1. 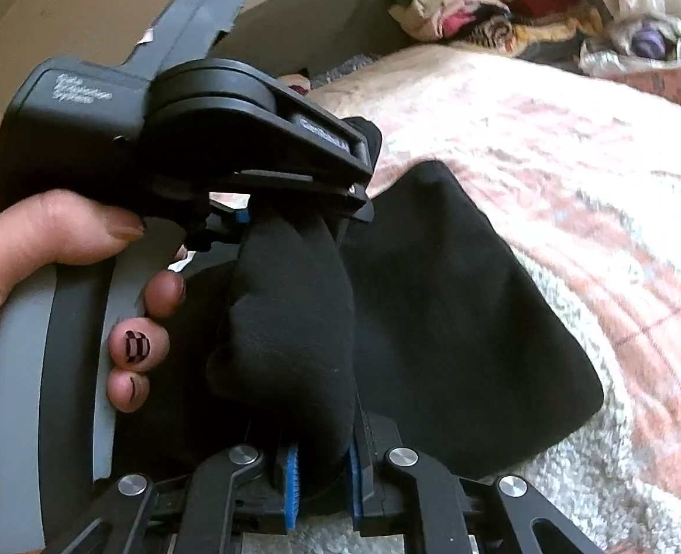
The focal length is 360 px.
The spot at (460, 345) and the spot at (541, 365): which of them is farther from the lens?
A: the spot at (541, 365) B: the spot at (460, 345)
B
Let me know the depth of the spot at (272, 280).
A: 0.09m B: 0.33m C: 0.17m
A
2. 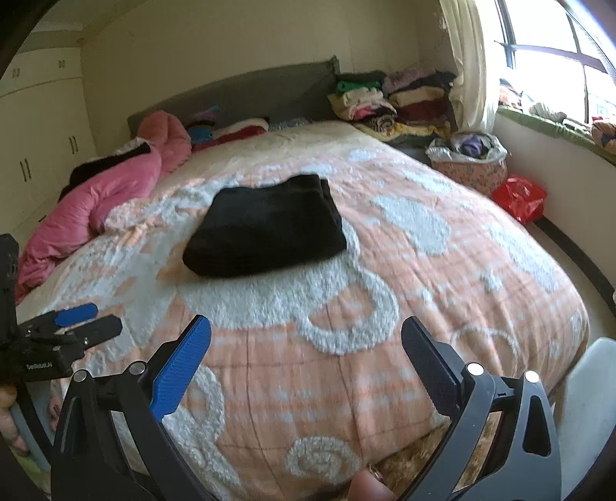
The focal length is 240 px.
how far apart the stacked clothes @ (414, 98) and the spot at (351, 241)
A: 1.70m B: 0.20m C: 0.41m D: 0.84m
A
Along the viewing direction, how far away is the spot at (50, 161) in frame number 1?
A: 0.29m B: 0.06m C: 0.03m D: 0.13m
B
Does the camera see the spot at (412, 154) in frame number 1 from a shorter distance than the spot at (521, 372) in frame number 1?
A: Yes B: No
B
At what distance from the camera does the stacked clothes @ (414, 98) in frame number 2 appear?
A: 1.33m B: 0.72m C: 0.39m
A
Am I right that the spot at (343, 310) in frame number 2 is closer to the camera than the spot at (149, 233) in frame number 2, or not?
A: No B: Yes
B
